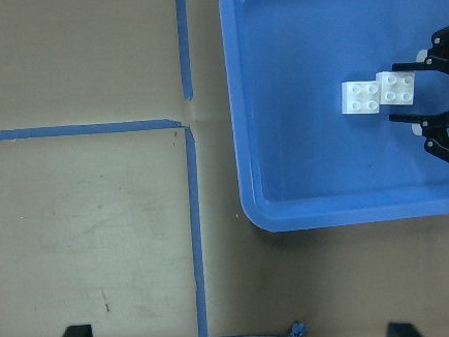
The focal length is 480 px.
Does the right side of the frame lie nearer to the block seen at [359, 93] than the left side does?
Yes
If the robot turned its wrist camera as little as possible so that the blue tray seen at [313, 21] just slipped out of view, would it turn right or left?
Left
